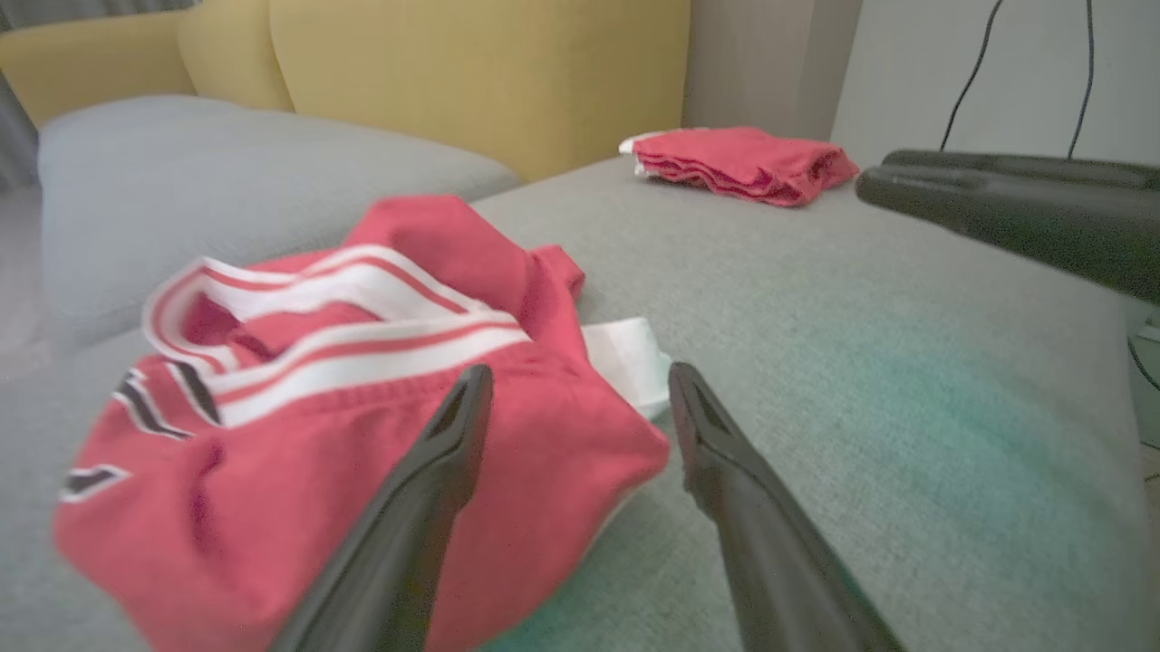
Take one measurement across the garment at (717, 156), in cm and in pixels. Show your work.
Physical span ≈ 19.5 cm
Edges: (628, 139), (843, 182)
Span in pixels = √((843 - 628)² + (182 - 139)²) = 219 px
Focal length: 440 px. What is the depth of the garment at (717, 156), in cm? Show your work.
Distance = focal length × physical span / span in pixels = 440 × 19.5 / 219 = 39.2 cm
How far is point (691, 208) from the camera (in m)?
0.35
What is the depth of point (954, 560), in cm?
13.9
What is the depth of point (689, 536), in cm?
13.8
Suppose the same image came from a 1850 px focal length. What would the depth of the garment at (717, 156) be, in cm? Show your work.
Distance = focal length × physical span / span in pixels = 1850 × 19.5 / 219 = 164.7 cm
